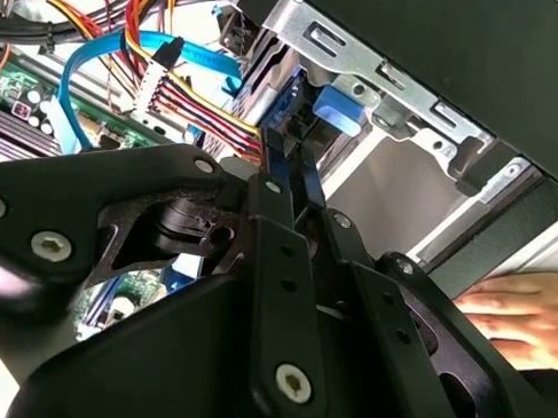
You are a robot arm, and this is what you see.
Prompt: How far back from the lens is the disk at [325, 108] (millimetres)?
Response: Roughly 148 millimetres.

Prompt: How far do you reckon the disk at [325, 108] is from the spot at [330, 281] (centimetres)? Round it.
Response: Estimated: 6 centimetres.

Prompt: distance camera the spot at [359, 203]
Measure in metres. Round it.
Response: 0.28 metres or so.

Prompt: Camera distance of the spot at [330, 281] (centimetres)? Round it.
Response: 11 centimetres, roughly.

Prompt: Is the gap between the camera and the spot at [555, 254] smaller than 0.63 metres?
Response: Yes.

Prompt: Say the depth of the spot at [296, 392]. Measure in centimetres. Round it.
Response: Roughly 6 centimetres.

